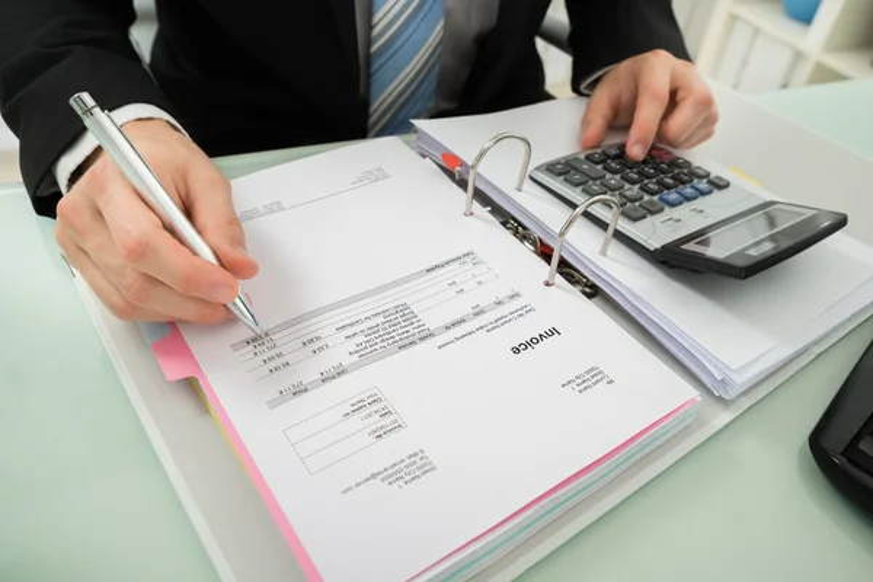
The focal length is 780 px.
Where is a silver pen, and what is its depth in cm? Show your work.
Position in the image: (152, 192)
Opposite edges: (76, 93), (262, 332)
Span in the image = sqrt((262 - 76)^2 + (332 - 93)^2) = 303 px
Real span ≈ 13.5 cm
Depth = focal length * real span / span in the image = 780 * 13.5 / 303 = 34.8 cm
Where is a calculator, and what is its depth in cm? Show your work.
Position in the image: (687, 210)
Opposite edges: (536, 169), (832, 233)
Span in the image = sqrt((832 - 536)^2 + (233 - 169)^2) = 303 px
Real span ≈ 17.4 cm
Depth = focal length * real span / span in the image = 780 * 17.4 / 303 = 44.8 cm
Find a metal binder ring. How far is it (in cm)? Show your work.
Position in the image: (573, 221)
Opposite edges: (544, 282), (614, 200)
Span in the image = sqrt((614 - 544)^2 + (282 - 200)^2) = 108 px
Real span ≈ 5.6 cm
Depth = focal length * real span / span in the image = 780 * 5.6 / 108 = 40.4 cm
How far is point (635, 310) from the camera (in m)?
0.404
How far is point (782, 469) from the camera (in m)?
0.363
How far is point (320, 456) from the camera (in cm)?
31.7
